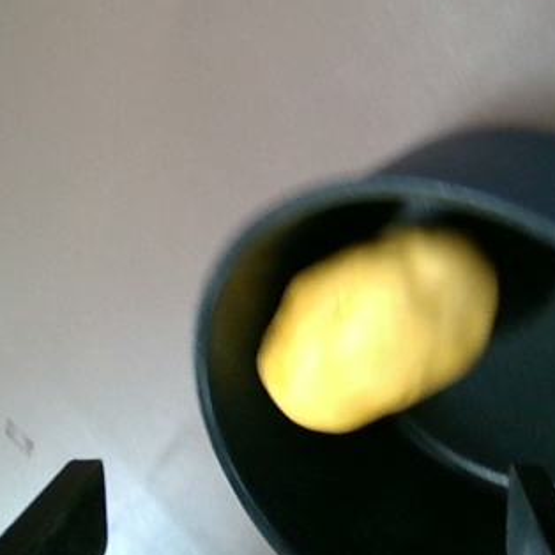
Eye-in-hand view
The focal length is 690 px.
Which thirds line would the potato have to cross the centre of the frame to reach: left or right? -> Left.
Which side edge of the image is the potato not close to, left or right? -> Left.
